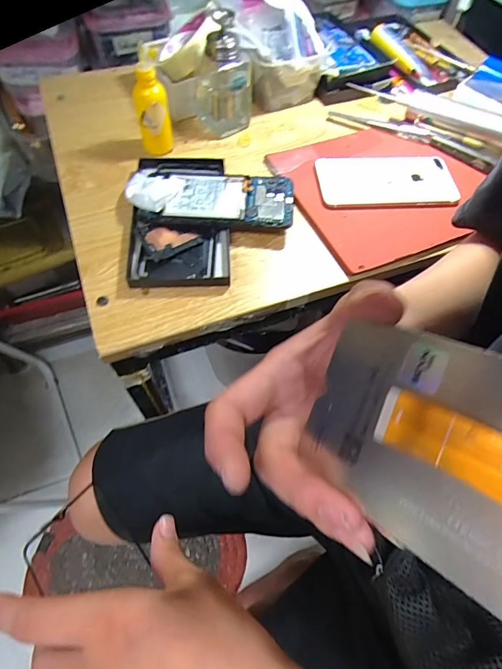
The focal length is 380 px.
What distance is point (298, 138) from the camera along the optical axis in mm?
504

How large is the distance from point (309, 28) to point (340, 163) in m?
0.19

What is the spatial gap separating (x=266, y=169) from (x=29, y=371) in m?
0.96

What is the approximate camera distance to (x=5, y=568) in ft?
2.94

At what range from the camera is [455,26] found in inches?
25.87

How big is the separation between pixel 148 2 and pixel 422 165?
0.45 metres

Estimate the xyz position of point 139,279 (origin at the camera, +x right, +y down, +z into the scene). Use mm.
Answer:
(-105, -52, 363)

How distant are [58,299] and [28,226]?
209 millimetres

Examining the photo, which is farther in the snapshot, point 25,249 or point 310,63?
point 25,249

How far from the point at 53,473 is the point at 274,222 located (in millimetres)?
913

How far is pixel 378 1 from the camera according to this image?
71.2 cm

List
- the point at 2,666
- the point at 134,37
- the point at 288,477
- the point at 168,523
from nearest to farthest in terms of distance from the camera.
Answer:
the point at 288,477 → the point at 168,523 → the point at 134,37 → the point at 2,666

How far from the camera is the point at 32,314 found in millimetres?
1013

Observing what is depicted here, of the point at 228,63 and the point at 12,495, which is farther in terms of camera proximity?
the point at 12,495

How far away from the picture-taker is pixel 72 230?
0.40 m

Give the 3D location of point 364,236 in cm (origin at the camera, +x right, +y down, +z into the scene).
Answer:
(12.2, -10.6, 41.2)

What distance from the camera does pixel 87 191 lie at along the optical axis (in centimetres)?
43.3

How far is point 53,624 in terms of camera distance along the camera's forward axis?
0.20 m

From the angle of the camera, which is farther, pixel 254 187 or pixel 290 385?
pixel 254 187

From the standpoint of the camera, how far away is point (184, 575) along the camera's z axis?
237 mm

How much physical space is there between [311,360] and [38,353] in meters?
1.11

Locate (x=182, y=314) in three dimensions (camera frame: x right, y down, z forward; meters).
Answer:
(-0.064, -0.019, 0.360)

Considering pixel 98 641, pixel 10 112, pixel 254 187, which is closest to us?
pixel 98 641
